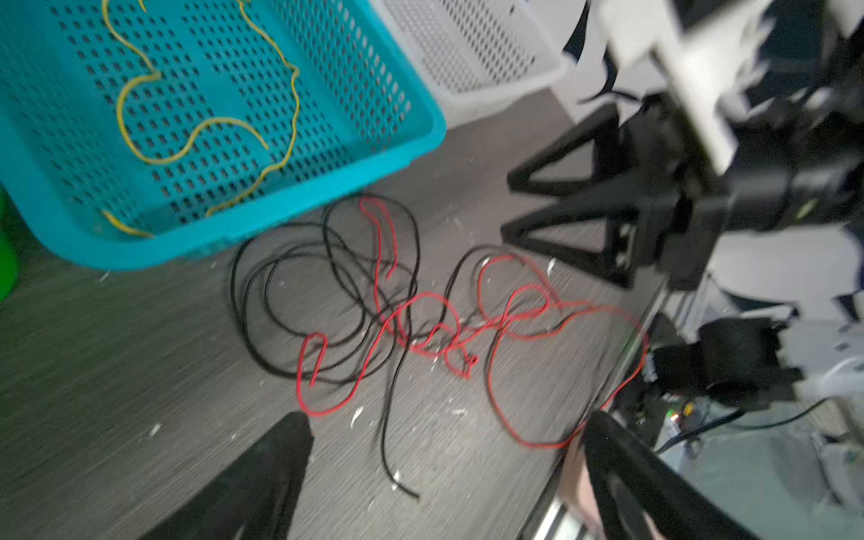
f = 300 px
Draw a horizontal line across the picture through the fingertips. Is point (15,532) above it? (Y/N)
N
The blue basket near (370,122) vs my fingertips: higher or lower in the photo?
higher
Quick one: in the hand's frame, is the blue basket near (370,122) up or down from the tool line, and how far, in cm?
6.5 centimeters up
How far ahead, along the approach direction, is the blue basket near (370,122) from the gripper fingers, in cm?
28.7 centimeters
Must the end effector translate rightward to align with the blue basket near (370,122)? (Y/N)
N
